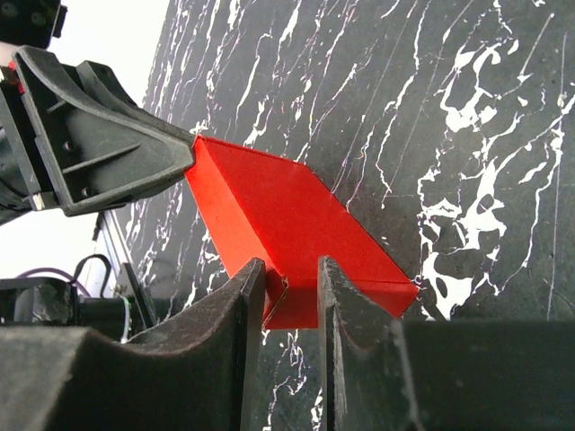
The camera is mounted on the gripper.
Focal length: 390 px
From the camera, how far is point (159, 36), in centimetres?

The depth is 62.4 cm.

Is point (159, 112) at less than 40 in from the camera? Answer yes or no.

Yes.

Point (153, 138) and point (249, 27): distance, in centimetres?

Estimated: 20.6 cm.

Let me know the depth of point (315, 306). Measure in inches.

The camera is 6.2 in from point (315, 306).

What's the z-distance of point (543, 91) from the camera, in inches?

Point (543, 91) sits about 6.0 in away.

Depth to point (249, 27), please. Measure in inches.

Approximately 14.8 in.

